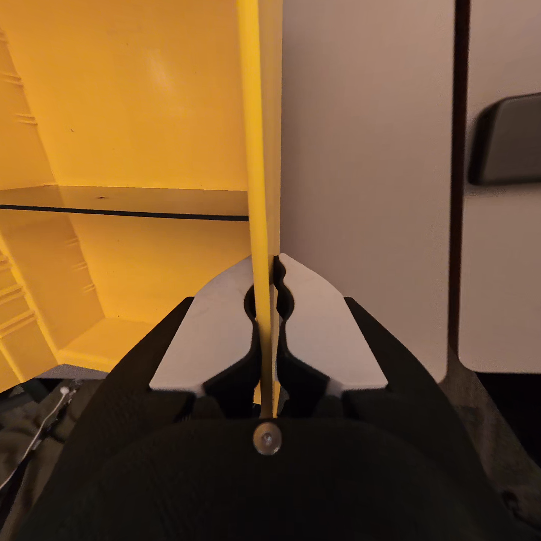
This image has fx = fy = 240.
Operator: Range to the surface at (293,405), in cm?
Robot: 25.8 cm
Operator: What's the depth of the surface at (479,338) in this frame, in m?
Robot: 0.249 m
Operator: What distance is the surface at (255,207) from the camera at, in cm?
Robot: 8.4 cm
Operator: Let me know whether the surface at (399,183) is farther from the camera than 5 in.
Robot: Yes
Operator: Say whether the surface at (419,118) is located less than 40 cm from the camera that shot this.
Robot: Yes
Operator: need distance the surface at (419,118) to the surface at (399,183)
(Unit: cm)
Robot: 4.5 cm
